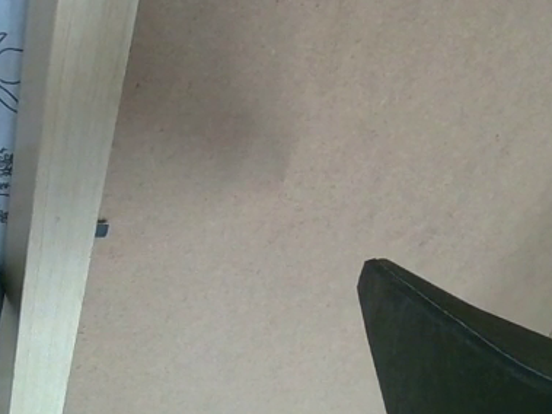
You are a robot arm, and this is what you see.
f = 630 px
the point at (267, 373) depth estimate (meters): 0.24
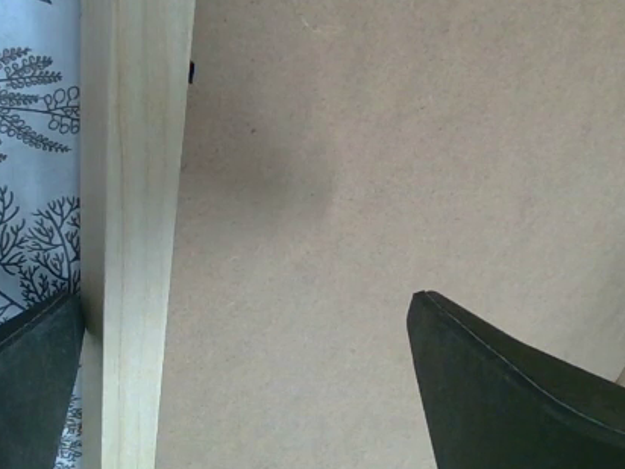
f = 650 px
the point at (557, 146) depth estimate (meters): 0.22
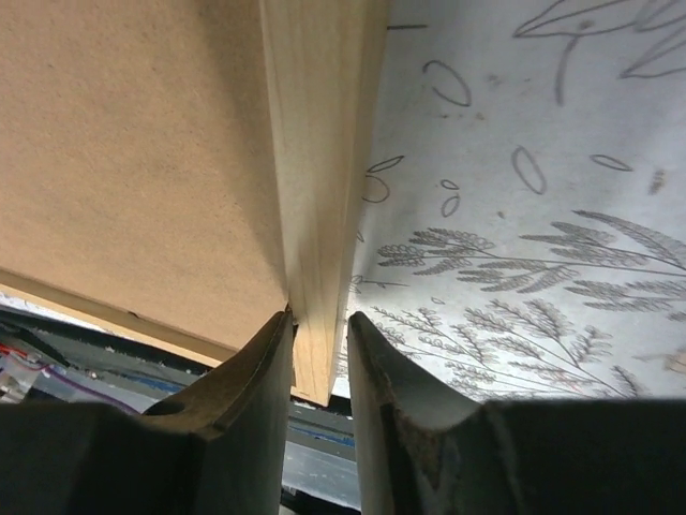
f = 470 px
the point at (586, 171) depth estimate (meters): 0.09
